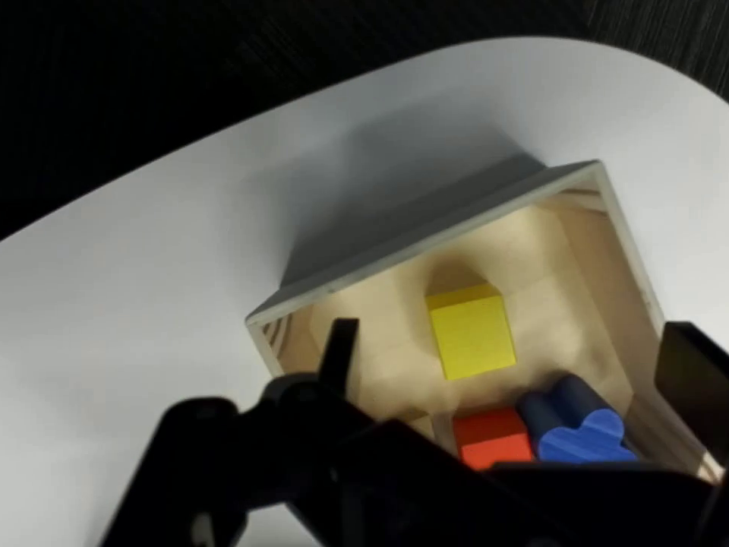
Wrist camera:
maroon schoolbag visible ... N
depth reading for the red block ... 8.9 in
distance the spot at (524, 105) to the spot at (661, 380) ... 5.3 in
pixel of the lobed blue block ... (587, 441)
